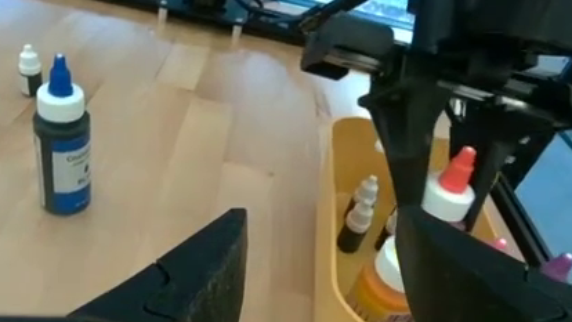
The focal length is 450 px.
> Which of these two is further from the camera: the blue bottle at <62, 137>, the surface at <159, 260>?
The blue bottle at <62, 137> is the more distant one.
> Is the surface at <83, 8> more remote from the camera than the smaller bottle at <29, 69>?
yes
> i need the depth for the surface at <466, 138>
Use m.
Somewhere near 0.289m.
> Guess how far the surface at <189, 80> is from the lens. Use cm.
The camera is 51.6cm from the surface at <189, 80>.
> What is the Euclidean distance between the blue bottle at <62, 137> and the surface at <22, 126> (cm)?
It's about 13.9cm.
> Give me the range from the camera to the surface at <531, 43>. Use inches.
About 8.4in from the camera.
